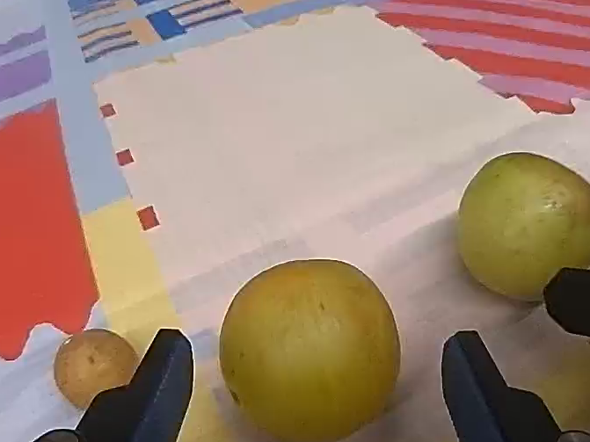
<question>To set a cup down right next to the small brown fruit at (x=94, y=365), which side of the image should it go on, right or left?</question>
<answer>Left.</answer>
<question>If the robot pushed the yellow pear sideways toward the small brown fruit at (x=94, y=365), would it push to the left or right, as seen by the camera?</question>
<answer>Left.</answer>
